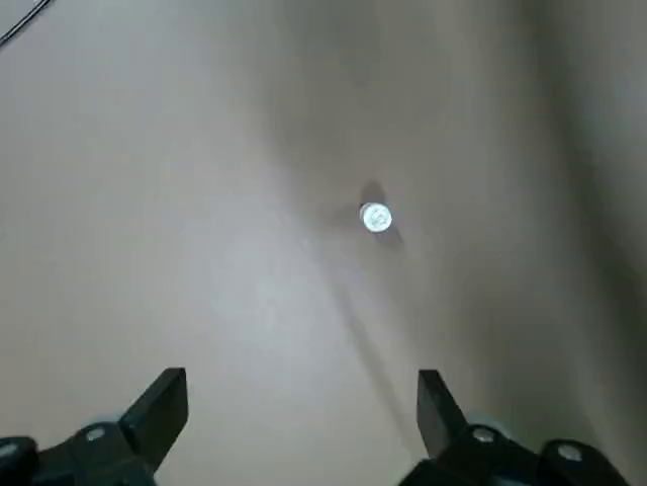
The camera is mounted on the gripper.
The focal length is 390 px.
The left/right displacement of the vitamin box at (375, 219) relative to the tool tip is 63 millimetres right.
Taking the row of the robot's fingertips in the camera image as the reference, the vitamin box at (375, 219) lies above it.
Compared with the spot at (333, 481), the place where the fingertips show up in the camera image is higher.
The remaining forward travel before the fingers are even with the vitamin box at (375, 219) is 328 millimetres.
